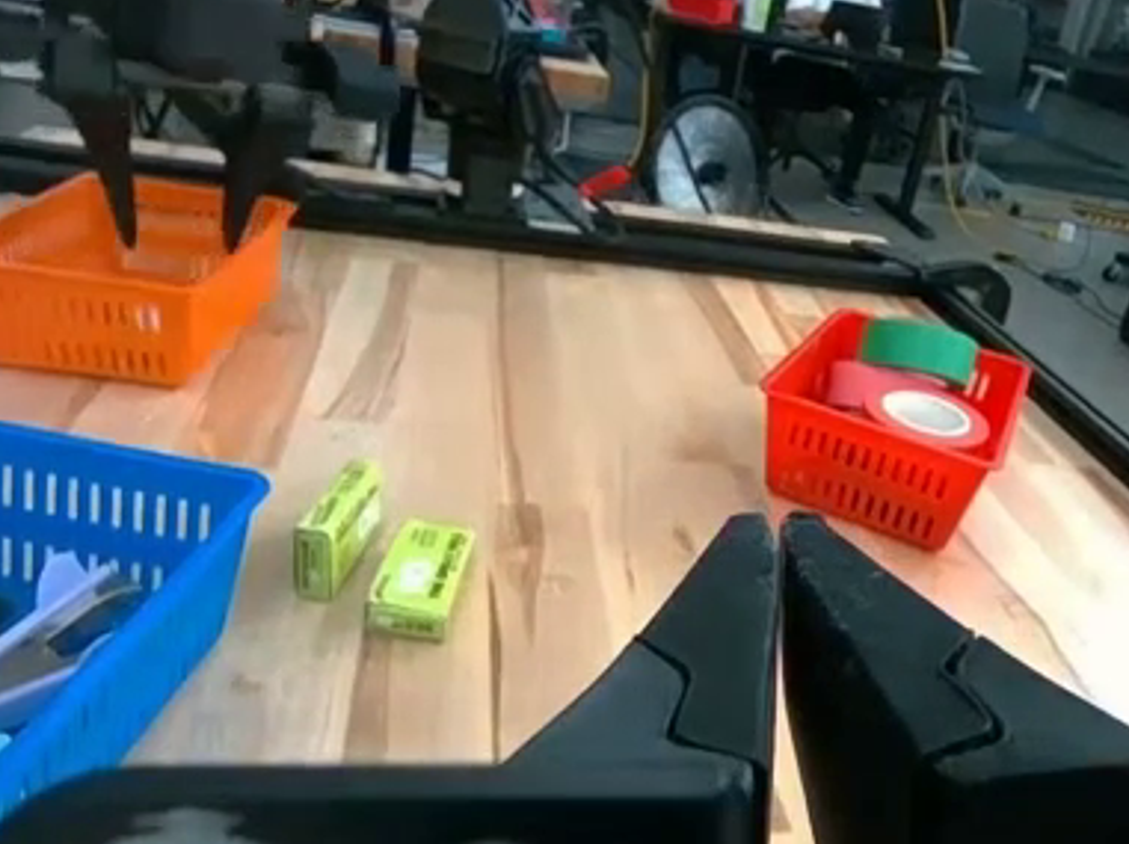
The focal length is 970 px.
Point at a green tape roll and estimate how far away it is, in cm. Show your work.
Pixel: (923, 347)
Edges: (867, 334), (973, 362)
Size in pixels = √((973 − 867)² + (362 − 334)²) = 110 px
True size ≈ 5.9 cm
Distance = focal length × true size / size in pixels = 970 × 5.9 / 110 = 52.0 cm
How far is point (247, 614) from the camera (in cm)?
33.5
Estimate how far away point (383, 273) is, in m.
0.647
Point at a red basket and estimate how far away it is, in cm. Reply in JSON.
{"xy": [863, 472], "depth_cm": 45.8}
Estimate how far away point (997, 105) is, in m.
3.637
